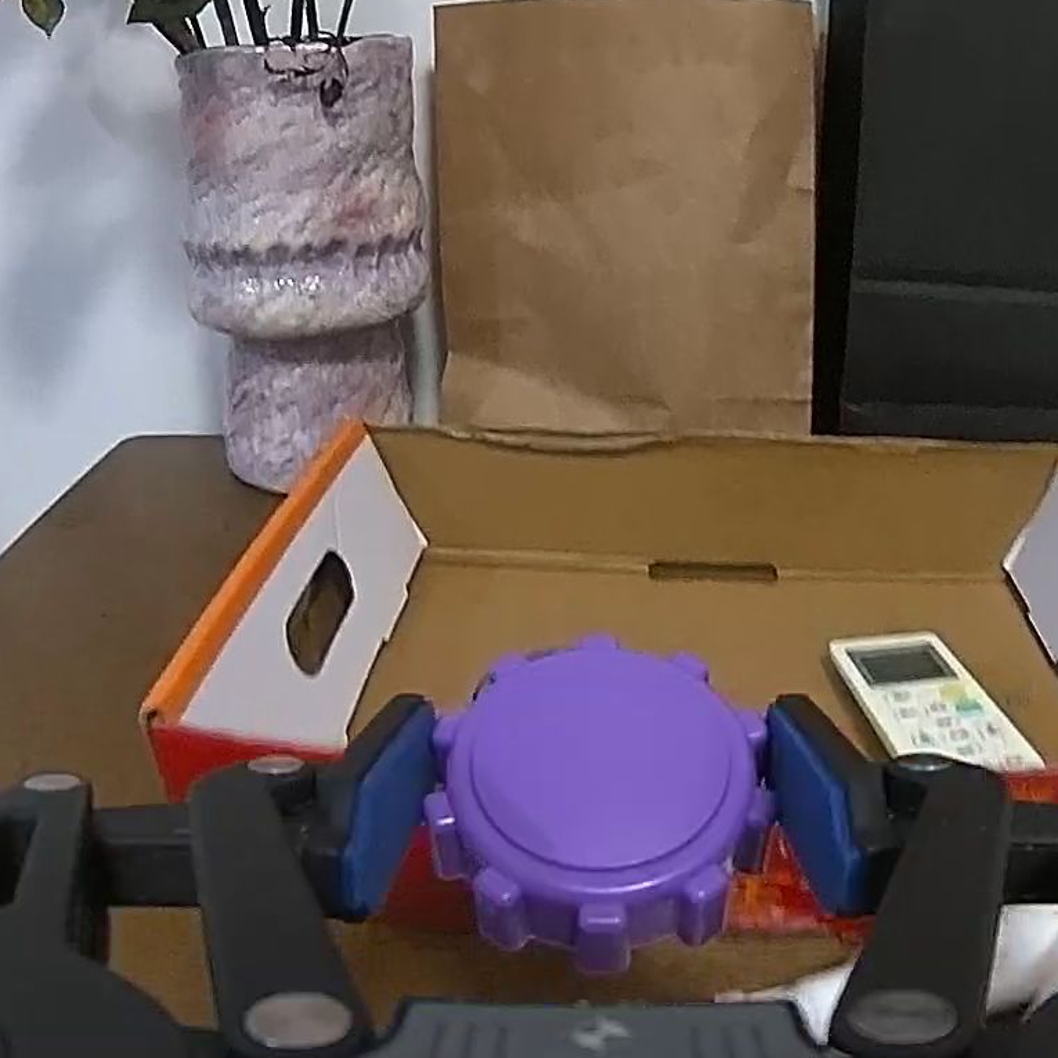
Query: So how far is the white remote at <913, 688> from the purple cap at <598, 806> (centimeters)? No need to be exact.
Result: 26
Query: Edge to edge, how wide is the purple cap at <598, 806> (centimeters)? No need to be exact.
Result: 5
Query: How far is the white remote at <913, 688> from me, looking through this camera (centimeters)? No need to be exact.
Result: 37
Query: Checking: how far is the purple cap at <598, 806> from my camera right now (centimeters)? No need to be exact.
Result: 14
